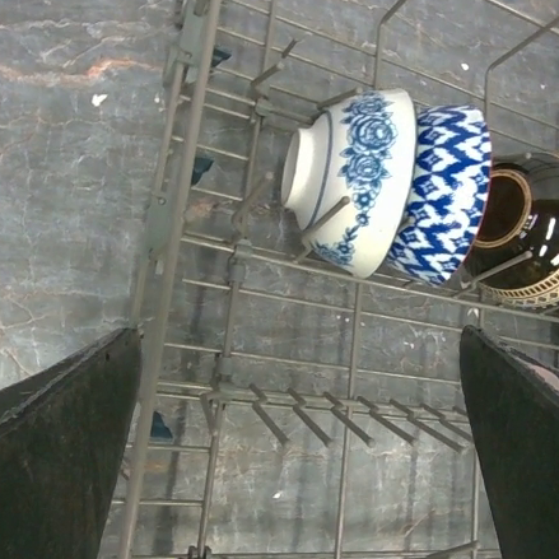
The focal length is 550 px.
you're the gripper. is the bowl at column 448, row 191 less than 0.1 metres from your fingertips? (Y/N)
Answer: N
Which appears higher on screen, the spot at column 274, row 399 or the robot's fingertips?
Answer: the robot's fingertips
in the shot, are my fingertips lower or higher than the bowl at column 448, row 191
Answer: lower
